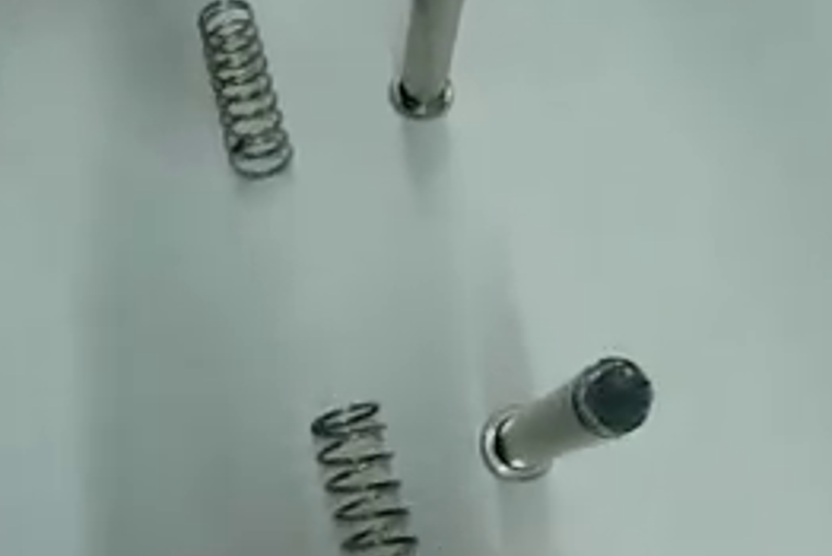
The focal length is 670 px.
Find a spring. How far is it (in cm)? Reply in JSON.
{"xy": [376, 525], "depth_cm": 13.6}
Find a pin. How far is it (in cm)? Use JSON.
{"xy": [566, 417], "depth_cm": 9.5}
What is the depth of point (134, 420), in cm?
14.3
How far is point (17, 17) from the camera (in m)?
0.180
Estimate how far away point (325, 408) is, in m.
0.145
